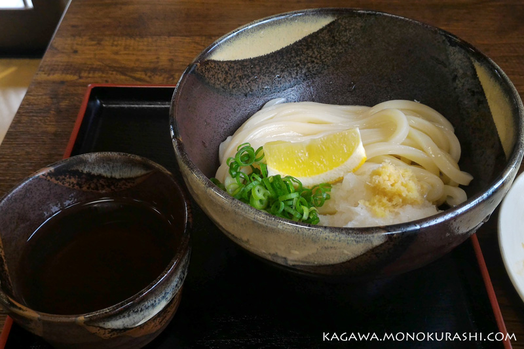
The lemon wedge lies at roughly thirty-two centimetres from the camera.
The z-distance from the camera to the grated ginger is thirty centimetres.
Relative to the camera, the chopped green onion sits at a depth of thirty-one centimetres.
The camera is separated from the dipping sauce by thirty-two centimetres.
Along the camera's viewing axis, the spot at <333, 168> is thirty-two centimetres out.
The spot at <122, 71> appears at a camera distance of forty-seven centimetres.
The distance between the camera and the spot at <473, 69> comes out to thirty-four centimetres.
